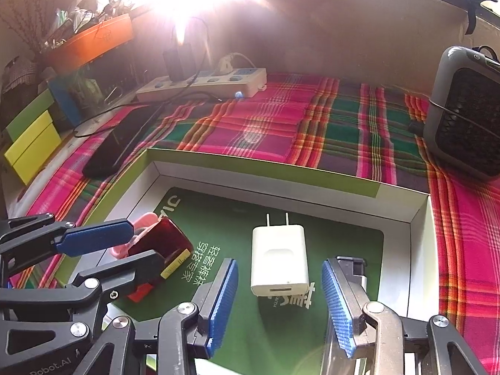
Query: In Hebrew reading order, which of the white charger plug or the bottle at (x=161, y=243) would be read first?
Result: The white charger plug
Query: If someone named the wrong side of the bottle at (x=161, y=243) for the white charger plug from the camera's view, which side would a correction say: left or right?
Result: Right
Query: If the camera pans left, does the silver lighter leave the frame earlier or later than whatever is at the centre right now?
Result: Earlier
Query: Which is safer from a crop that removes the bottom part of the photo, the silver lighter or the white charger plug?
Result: The white charger plug
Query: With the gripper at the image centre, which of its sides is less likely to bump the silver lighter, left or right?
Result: Left
